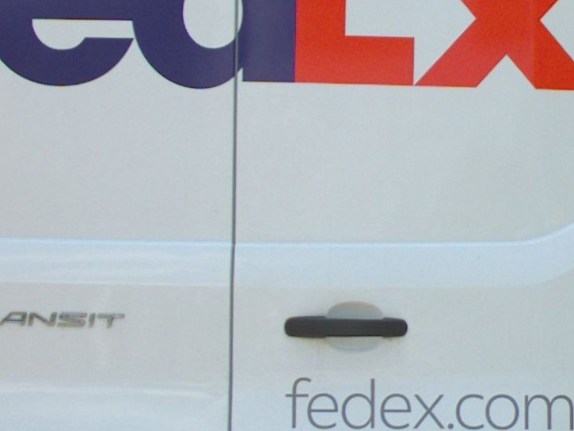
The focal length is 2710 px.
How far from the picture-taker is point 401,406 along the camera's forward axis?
5213 millimetres

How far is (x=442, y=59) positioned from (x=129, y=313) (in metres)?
0.78

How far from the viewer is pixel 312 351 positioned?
17.1 ft

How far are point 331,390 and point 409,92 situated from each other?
60 cm

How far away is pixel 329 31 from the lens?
531 cm

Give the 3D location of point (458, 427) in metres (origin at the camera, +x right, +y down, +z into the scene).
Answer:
(0.33, 0.40, 5.20)

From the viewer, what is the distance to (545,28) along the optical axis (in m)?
5.27

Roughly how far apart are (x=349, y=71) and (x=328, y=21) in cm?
11

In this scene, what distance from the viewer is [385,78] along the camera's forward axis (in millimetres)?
5280

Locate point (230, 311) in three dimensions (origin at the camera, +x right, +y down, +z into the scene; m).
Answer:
(-0.11, 0.19, 5.27)

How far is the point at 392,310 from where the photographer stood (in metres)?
5.24

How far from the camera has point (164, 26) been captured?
532cm

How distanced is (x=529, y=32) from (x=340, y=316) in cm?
67

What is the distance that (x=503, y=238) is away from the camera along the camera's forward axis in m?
5.24

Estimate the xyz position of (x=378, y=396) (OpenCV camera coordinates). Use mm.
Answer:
(177, 346, 5212)

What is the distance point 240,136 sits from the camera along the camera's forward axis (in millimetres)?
5286
